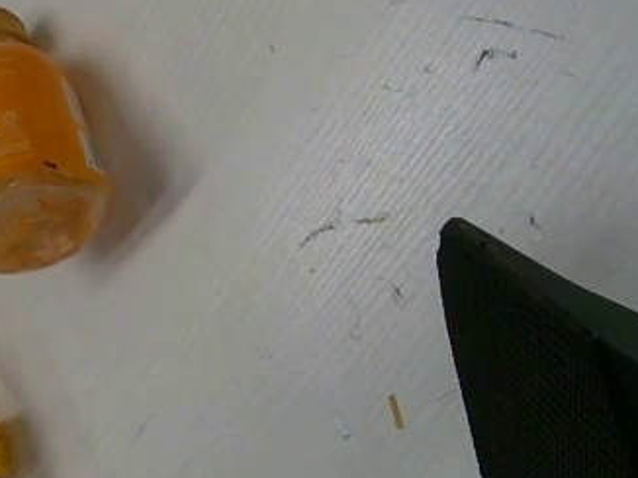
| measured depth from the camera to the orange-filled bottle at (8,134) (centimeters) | 28 |
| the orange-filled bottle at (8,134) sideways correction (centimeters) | left 8 |
